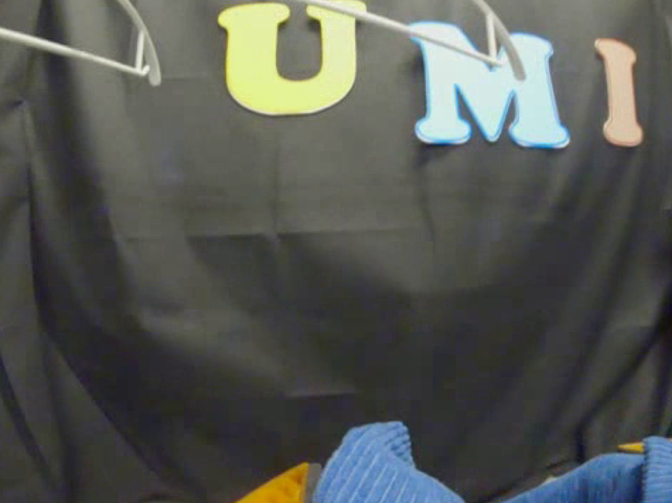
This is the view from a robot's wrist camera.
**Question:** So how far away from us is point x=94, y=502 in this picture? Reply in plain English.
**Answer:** The camera is 89.2 centimeters from point x=94, y=502.

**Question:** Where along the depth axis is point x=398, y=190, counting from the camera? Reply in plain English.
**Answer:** Roughly 85.5 centimeters from the viewpoint.

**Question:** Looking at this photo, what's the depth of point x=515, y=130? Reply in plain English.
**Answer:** Estimated at 85.1 centimeters.

